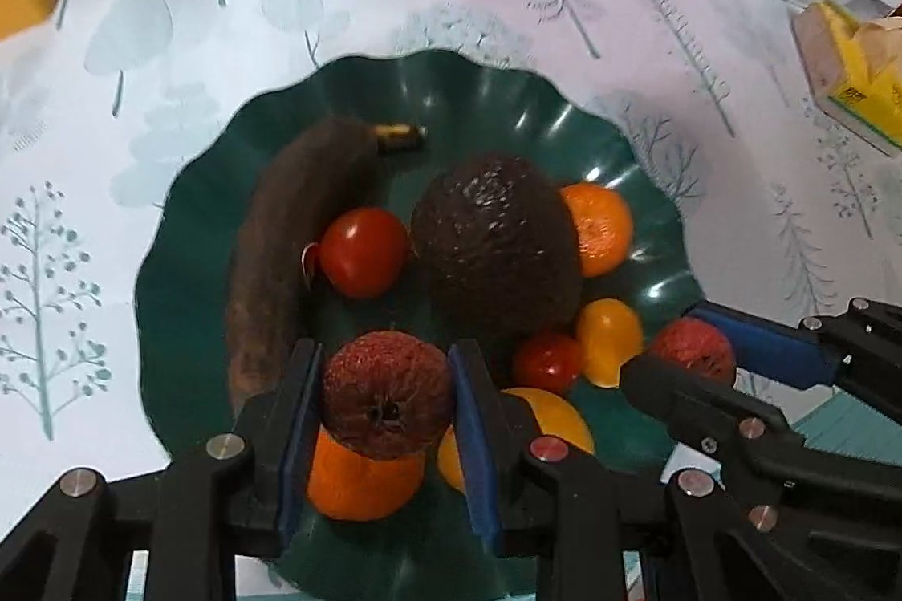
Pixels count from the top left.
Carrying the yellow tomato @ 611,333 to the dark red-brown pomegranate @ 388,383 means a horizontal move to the left in the frame.
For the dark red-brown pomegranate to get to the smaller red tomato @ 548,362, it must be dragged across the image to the right.
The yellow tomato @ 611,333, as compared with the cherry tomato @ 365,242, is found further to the right in the image.
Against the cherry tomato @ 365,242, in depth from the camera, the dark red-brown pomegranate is closer.
